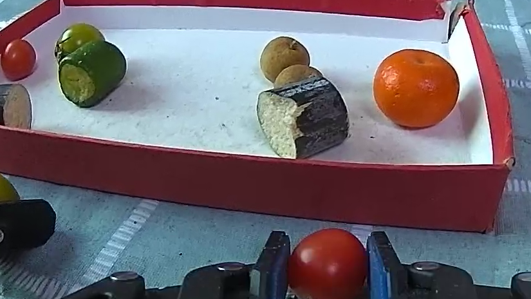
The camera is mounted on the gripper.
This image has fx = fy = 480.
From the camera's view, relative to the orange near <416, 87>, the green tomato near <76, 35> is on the left.
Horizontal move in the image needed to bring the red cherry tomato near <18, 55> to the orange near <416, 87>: right.
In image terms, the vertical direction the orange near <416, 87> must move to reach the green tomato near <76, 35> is up.
